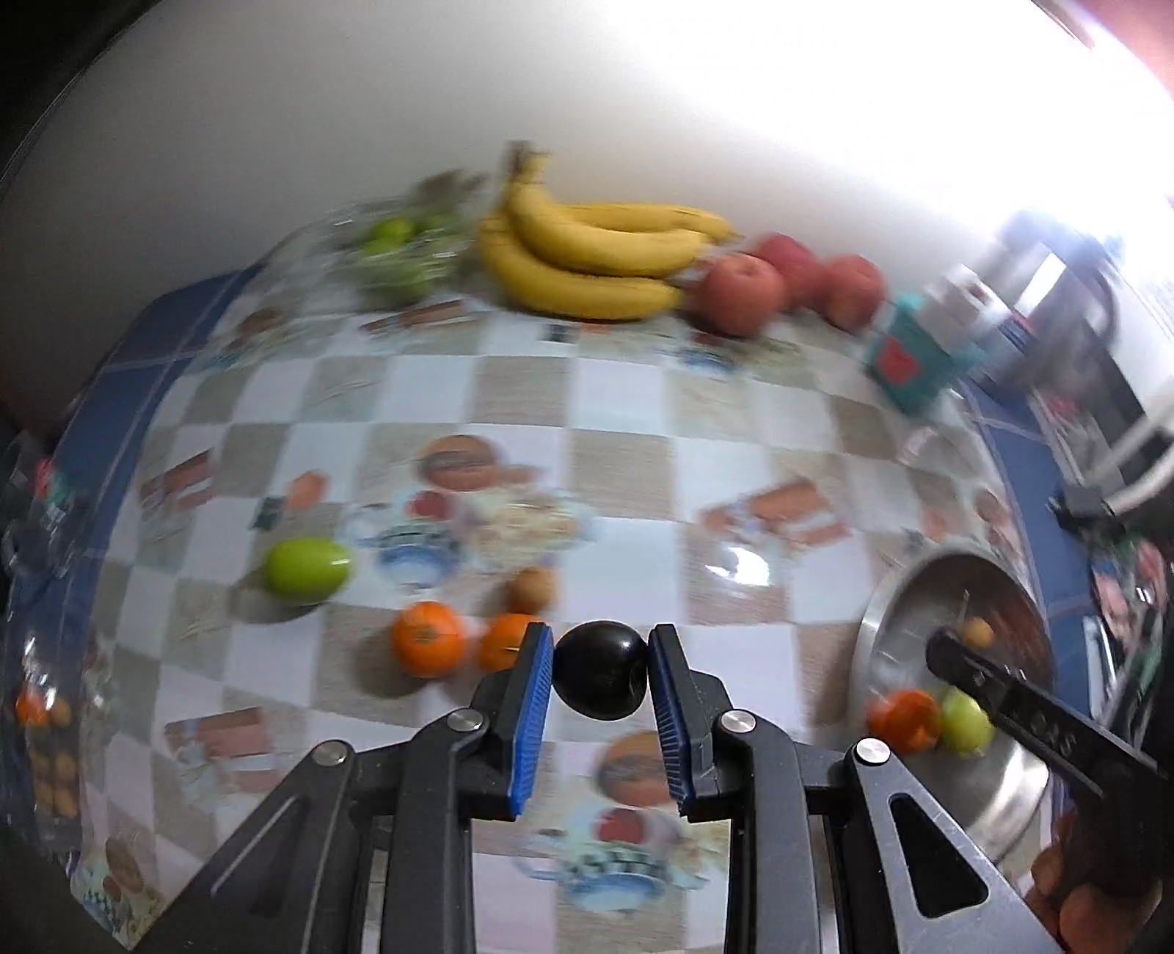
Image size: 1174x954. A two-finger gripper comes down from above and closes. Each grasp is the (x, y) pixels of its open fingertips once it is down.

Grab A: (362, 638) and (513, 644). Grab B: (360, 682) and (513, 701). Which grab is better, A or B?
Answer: A

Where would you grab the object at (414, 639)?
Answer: [[401, 692], [467, 600]]

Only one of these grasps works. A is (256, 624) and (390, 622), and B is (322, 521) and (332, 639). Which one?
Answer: B

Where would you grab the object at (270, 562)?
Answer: [[297, 525], [343, 636]]

